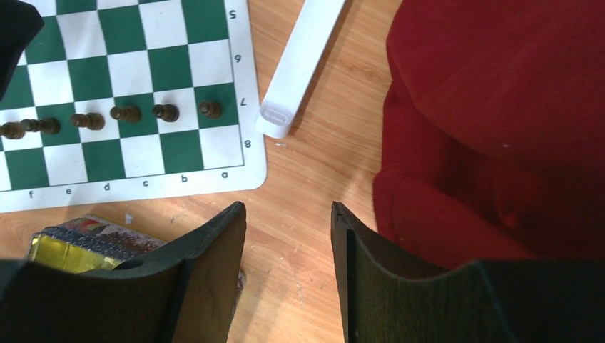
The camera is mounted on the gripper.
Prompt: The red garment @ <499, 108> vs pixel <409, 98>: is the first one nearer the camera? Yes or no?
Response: Yes.

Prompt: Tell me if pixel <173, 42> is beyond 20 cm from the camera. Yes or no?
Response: Yes.

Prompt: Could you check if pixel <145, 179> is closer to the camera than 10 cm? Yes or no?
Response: No.

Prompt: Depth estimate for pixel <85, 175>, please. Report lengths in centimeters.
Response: 28 cm.

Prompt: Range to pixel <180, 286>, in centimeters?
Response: 7 cm.

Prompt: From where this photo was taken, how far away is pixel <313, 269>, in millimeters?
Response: 286 mm.

